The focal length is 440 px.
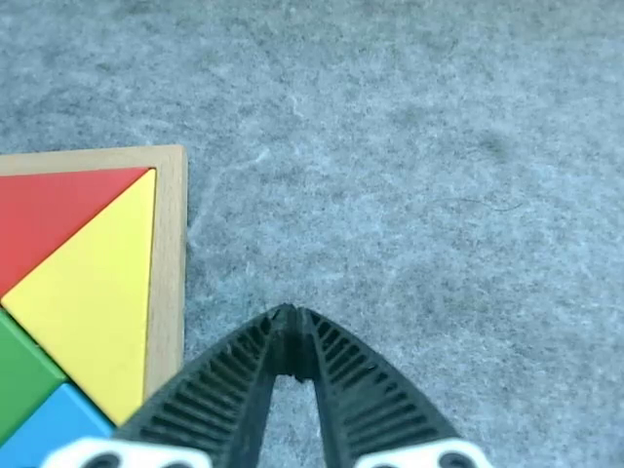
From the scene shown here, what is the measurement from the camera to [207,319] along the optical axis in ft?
0.502

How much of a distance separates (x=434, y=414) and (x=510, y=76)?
0.168m

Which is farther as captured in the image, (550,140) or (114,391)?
(550,140)

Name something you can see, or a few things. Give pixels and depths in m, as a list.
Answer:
- tray (175, 253): 0.154 m

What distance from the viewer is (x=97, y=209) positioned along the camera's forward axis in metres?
0.159

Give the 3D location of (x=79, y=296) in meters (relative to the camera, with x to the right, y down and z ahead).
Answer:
(-0.081, 0.021, 0.147)

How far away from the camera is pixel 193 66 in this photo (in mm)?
195

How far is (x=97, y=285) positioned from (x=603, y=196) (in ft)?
0.631

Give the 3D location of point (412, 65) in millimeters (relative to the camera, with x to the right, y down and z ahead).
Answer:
(41, -76, 199)

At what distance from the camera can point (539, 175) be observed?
0.179 m

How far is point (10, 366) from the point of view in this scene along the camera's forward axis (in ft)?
0.451

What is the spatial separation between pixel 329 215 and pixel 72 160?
99 millimetres

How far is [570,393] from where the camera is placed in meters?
0.148

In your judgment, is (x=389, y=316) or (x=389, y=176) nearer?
(x=389, y=316)

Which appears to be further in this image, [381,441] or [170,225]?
[170,225]

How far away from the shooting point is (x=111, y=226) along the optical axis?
15.6 centimetres

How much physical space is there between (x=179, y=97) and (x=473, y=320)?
14.9 centimetres

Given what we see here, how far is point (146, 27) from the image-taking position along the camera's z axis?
0.665ft
